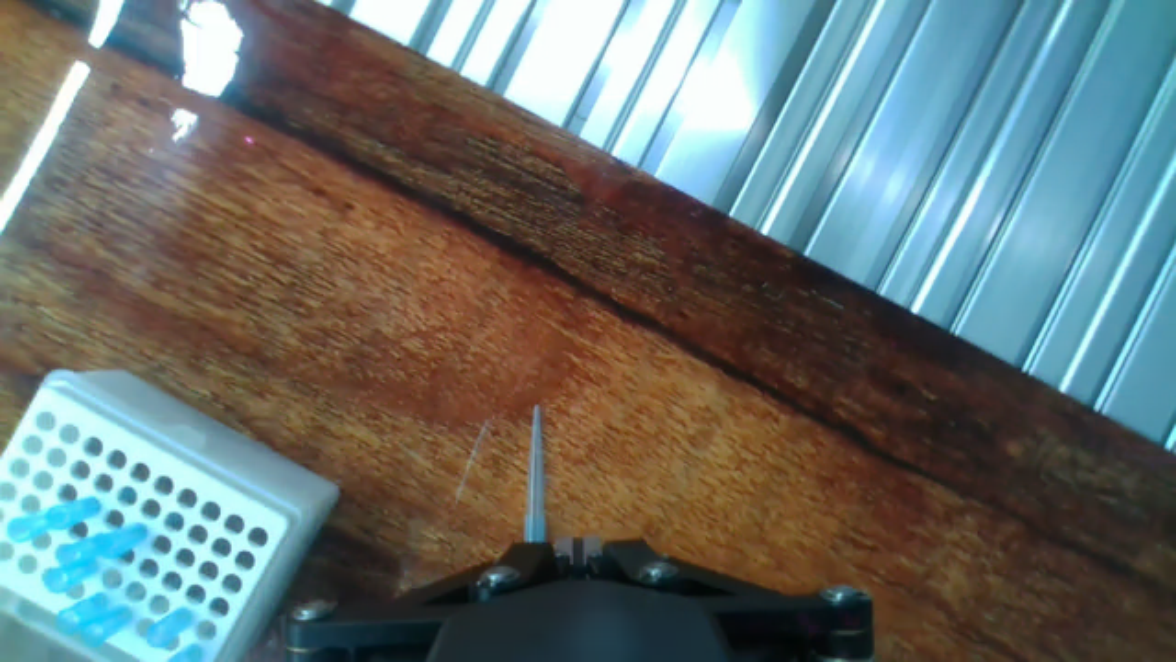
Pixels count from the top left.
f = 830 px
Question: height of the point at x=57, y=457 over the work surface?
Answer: It's 53 mm up.

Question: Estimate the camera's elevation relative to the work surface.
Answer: It's 386 mm up.

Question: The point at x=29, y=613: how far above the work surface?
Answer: Its height is 51 mm.

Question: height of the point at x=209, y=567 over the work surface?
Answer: Its height is 50 mm.

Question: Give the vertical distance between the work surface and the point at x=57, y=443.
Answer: It's 57 mm up.

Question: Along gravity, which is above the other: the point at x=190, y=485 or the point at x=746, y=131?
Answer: The point at x=190, y=485 is higher.

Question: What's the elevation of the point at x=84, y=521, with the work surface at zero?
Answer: Its height is 55 mm.

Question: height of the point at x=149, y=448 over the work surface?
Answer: Its height is 56 mm.

